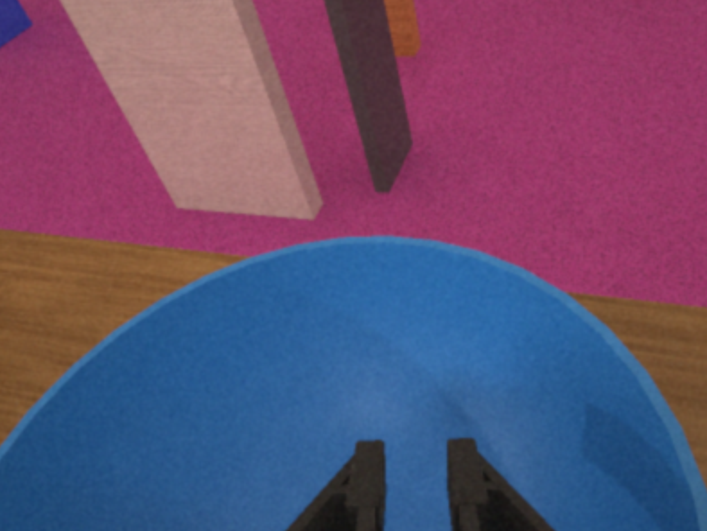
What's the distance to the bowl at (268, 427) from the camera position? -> 219 mm or so.
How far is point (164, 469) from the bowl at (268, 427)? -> About 34 mm.
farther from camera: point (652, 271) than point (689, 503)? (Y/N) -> Y
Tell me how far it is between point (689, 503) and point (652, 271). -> Looks like 1165 mm.
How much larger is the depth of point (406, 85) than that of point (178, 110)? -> About 459 mm further away.
